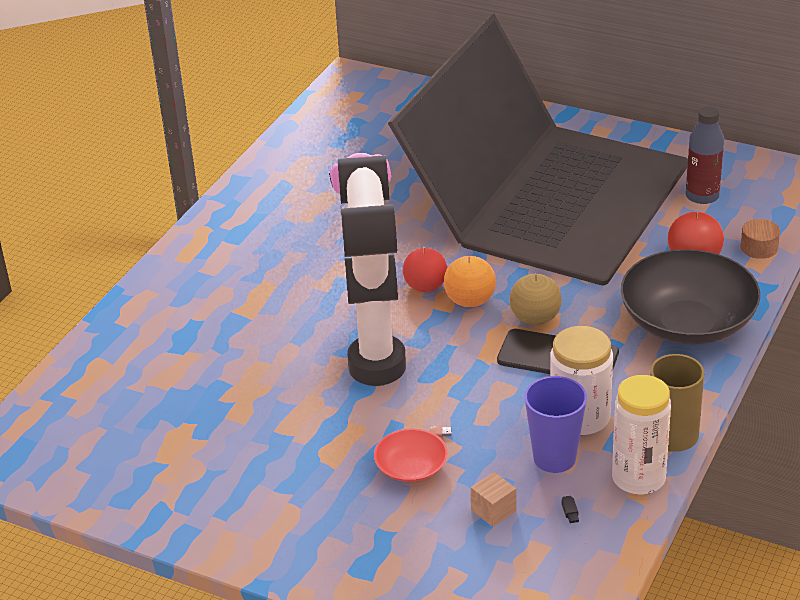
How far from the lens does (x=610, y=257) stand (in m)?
2.546

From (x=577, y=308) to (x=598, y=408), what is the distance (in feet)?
0.888

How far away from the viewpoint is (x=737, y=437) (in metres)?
3.202

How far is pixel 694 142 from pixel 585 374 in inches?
22.37

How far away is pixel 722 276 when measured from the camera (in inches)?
97.37

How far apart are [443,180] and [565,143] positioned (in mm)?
297

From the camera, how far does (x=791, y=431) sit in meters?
3.135

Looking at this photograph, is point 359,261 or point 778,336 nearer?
point 359,261

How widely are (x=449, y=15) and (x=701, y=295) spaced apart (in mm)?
747

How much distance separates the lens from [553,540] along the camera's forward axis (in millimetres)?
2122

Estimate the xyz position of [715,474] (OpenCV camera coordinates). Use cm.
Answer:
(60.0, 33.2, 328.2)

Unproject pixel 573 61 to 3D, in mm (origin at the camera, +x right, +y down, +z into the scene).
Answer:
(289, -397, 2875)

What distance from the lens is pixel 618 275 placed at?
8.305 feet

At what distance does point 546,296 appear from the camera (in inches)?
94.79

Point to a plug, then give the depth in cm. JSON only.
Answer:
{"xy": [570, 509], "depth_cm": 214.8}

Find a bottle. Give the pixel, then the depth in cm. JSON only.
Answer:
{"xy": [705, 158], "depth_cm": 261.0}

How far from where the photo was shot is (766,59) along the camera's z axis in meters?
2.710

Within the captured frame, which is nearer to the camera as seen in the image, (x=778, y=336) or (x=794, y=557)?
(x=778, y=336)

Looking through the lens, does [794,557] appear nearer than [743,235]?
No
